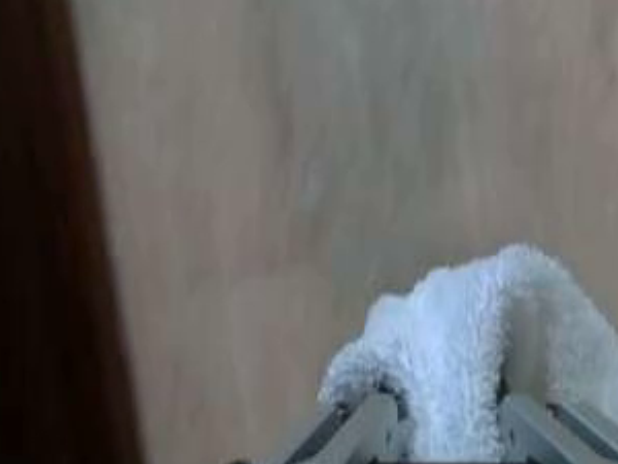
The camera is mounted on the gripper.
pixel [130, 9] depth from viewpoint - 353 mm
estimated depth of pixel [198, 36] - 345 mm
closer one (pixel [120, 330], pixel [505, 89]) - pixel [505, 89]
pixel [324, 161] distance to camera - 334 mm
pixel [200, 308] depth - 357 mm
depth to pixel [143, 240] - 363 mm
